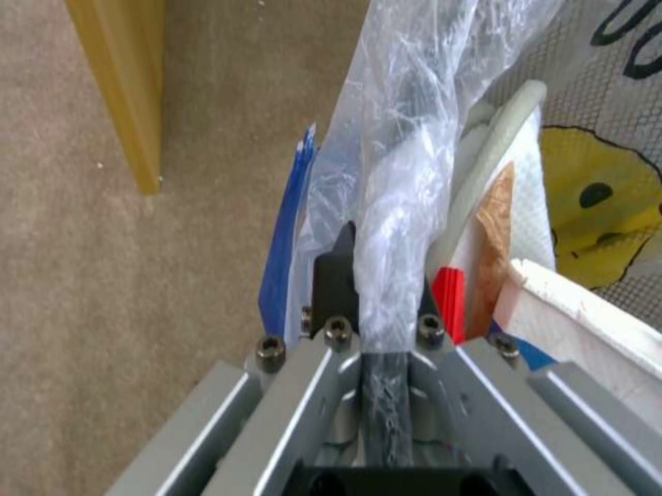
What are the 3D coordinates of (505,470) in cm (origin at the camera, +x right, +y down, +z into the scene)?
(3.6, 3.4, 6.8)

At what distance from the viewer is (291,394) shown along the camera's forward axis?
0.259 ft

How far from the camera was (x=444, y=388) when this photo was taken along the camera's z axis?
3.59 inches

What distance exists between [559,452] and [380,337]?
0.05 meters

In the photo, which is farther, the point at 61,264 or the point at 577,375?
the point at 61,264

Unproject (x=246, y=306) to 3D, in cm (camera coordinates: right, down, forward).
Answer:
(-11.3, 5.7, 45.4)

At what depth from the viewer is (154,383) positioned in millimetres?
402

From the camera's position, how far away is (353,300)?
113 millimetres

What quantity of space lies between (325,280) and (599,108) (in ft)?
0.49

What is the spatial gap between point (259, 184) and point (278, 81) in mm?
180

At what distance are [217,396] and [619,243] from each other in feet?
0.72

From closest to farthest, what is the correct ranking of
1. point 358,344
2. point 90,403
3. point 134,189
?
point 358,344
point 90,403
point 134,189

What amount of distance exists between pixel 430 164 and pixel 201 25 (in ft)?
2.24

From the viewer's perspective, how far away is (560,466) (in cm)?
6.1

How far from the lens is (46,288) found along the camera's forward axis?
1.386 feet

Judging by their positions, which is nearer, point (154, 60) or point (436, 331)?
point (436, 331)

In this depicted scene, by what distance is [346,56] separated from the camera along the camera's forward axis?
2.214 ft

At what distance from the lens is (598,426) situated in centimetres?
6.9

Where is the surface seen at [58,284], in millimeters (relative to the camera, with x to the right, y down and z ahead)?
(-349, 33, 427)

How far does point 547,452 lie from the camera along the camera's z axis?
63mm

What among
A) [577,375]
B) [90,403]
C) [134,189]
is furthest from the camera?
[134,189]

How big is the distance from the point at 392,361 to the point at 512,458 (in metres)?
0.04

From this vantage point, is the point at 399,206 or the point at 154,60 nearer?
the point at 399,206
